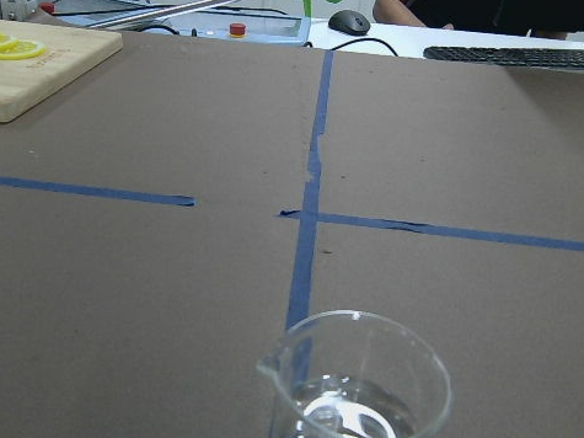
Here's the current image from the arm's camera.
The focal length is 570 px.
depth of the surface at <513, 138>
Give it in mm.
Around 491 mm.
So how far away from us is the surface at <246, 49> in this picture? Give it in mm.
Around 665 mm.
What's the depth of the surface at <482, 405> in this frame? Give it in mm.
Around 236 mm.
